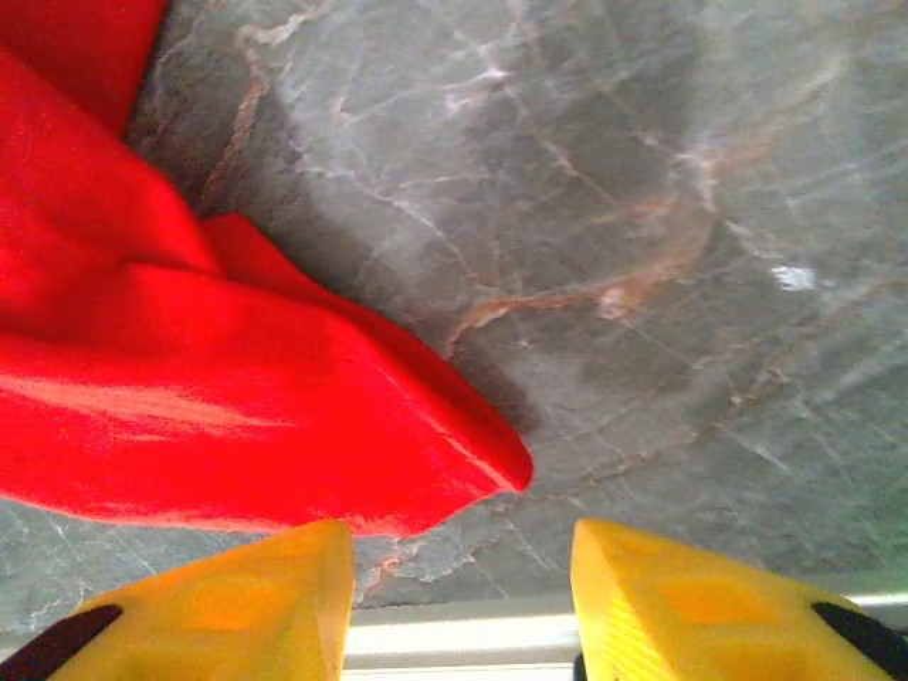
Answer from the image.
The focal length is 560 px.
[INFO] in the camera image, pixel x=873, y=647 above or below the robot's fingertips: below
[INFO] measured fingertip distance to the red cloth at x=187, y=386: 5.7 centimeters
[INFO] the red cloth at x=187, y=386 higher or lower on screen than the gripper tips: higher
